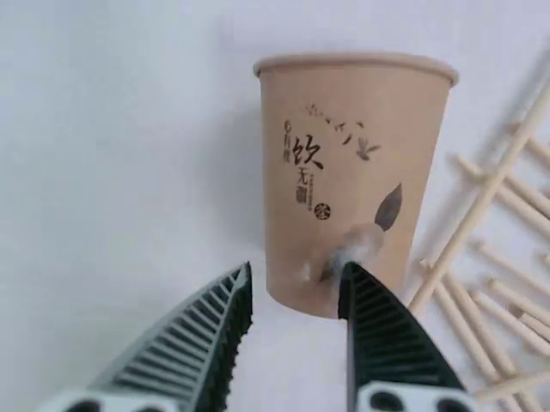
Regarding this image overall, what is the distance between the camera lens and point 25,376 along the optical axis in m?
0.214

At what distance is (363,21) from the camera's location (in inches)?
6.90

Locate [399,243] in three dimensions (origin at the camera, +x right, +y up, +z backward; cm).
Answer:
(4.7, -1.5, -13.9)

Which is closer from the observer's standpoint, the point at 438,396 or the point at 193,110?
the point at 438,396

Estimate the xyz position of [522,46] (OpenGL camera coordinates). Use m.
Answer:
(0.110, 0.067, -0.169)

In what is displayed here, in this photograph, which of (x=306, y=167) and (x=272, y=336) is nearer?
(x=306, y=167)

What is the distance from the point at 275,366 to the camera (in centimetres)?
21.4

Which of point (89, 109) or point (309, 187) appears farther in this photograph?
point (89, 109)

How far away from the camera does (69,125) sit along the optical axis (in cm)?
19.1

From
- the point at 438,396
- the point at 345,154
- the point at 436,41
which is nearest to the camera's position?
the point at 438,396

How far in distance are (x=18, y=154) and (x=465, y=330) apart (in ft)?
0.783

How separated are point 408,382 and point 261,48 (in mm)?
149

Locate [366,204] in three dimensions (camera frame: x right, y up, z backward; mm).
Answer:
(32, -1, -128)

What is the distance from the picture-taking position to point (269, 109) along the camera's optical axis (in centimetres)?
13.6

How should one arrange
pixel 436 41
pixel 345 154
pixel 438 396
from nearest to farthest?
pixel 438 396 < pixel 345 154 < pixel 436 41

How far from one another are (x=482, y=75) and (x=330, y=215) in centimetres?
10.5

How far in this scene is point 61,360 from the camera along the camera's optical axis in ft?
0.690

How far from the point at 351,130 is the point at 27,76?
163 mm

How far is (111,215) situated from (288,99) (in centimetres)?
11.5

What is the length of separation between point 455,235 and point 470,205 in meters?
0.016

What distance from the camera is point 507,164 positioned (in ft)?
0.573

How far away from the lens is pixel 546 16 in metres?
0.167

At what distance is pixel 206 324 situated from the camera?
0.105m
